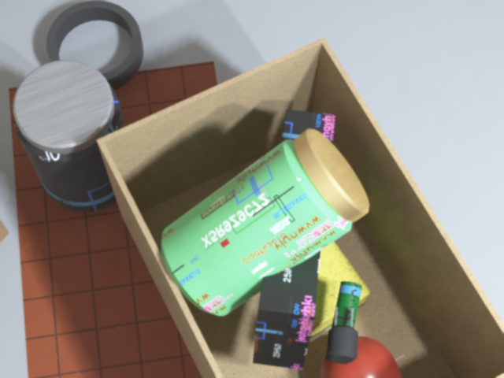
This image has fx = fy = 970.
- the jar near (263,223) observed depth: 675 millimetres
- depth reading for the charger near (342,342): 752 millimetres
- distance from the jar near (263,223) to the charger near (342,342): 137 millimetres
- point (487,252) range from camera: 895 millimetres
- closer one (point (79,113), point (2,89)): Point (79,113)
